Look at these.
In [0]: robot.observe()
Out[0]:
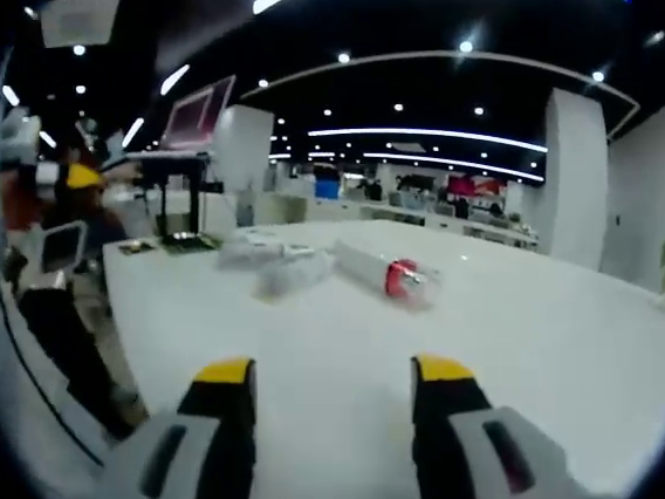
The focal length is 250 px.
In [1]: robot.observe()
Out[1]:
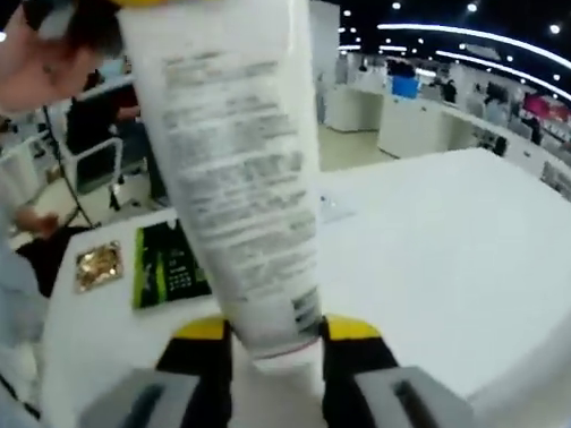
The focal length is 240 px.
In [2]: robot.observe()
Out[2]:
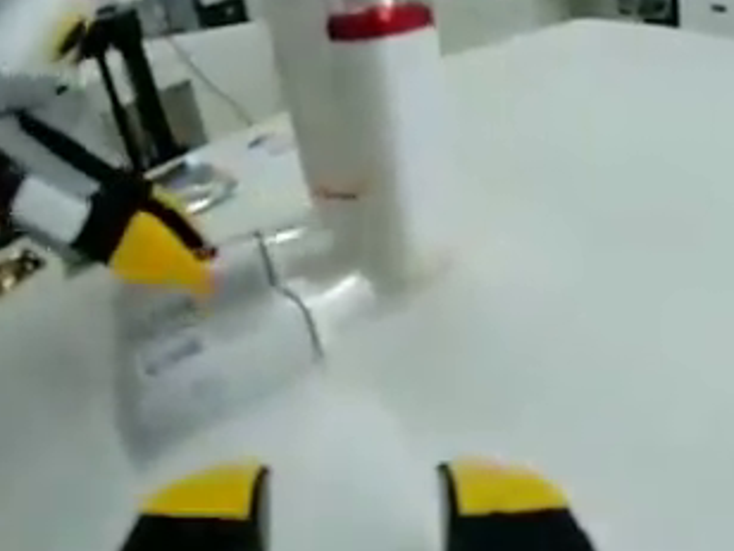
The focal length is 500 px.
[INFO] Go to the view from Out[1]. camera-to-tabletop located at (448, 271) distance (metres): 0.2
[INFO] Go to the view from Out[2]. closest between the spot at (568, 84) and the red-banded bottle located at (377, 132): red-banded bottle located at (377, 132)
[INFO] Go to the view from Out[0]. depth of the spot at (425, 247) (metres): 0.6
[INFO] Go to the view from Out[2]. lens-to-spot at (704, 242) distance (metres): 0.2
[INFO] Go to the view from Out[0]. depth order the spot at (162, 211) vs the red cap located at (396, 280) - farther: spot at (162, 211)
